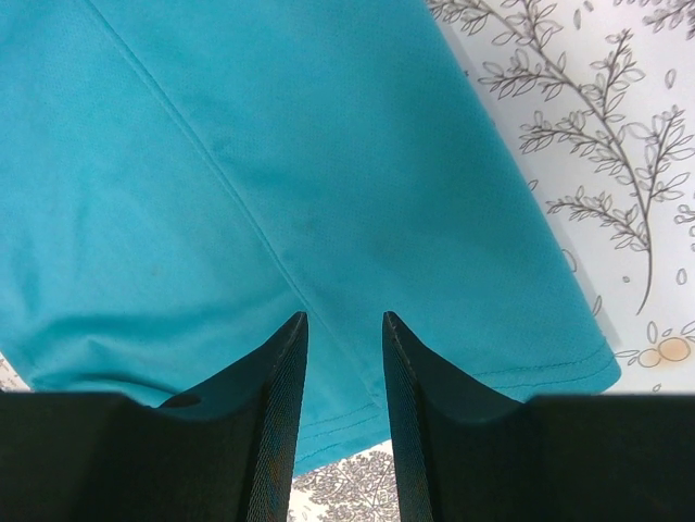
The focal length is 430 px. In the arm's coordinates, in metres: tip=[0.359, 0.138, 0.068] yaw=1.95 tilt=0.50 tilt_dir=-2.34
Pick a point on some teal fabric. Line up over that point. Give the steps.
Teal fabric: pixel (225, 168)
Spot straight below the gripper: (370, 261)
Error right in the picture ≈ -0.068 m
Error up in the picture ≈ 0.040 m
Picture right, in the arm's axes = (cos(yaw), sin(yaw)) = (cos(1.95), sin(1.95)) = (-0.370, 0.929)
Picture up, in the arm's axes = (-sin(yaw), cos(yaw)) = (-0.929, -0.370)
Move = error right × picture right + error up × picture up = -0.068 × (-0.370, 0.929) + 0.040 × (-0.929, -0.370) = (-0.012, -0.078) m
Goal = tip + move = (0.359, 0.138) + (-0.012, -0.078) = (0.347, 0.060) m
Length of the move = √((-0.012)² + (-0.078)²) = 0.079 m
Lined up to begin with (within 0.02 m)? 0.079 ≥ 0.02, so no
